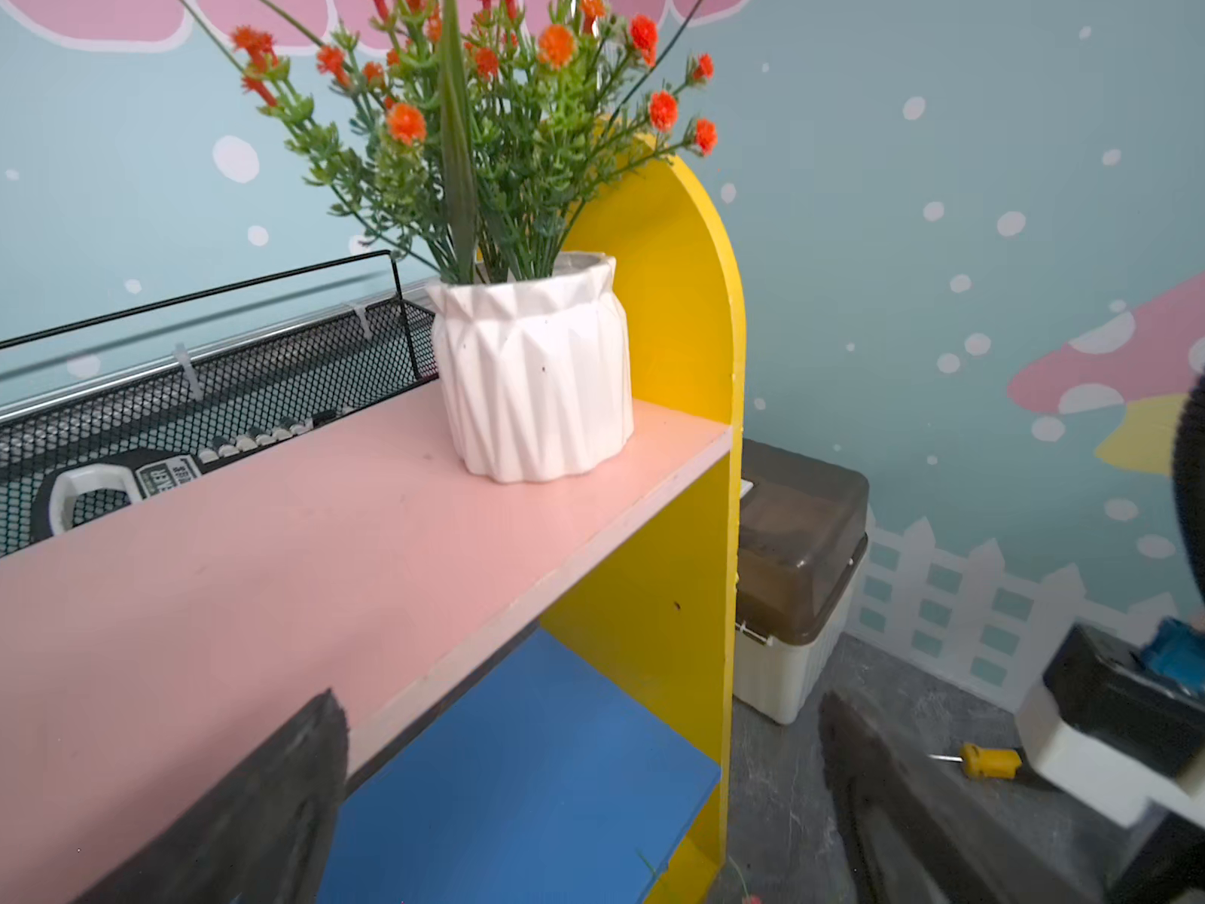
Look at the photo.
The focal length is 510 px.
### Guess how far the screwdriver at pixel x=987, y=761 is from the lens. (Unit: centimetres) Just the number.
46.2

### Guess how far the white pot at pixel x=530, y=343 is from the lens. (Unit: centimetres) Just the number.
19.5

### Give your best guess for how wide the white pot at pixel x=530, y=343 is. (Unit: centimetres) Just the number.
8.0

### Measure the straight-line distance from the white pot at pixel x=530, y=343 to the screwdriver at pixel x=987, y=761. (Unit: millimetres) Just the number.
568

